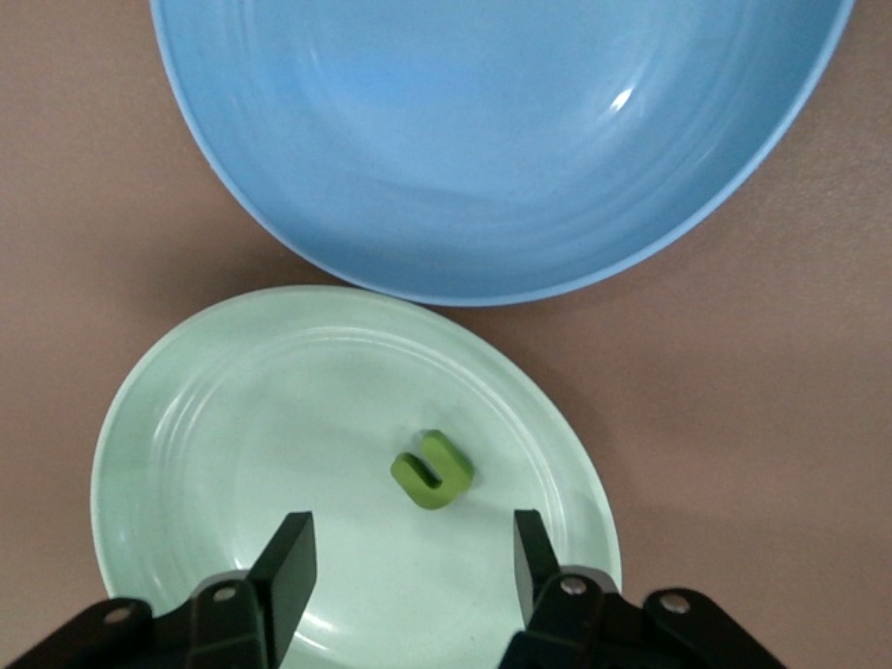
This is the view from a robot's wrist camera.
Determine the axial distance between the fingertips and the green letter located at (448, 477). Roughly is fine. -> 3 centimeters
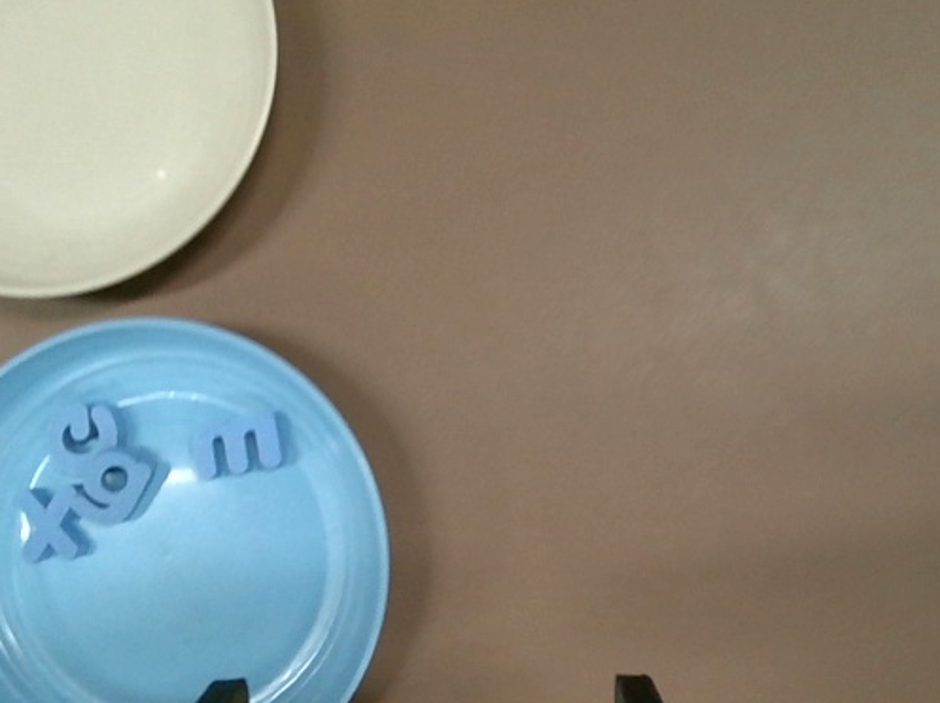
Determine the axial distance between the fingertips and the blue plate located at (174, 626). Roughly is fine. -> 15 centimeters
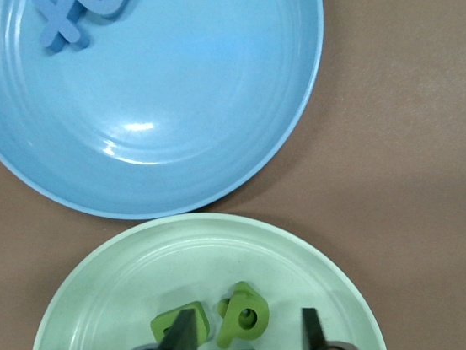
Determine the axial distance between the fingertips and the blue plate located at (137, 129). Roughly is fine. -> 5 centimeters
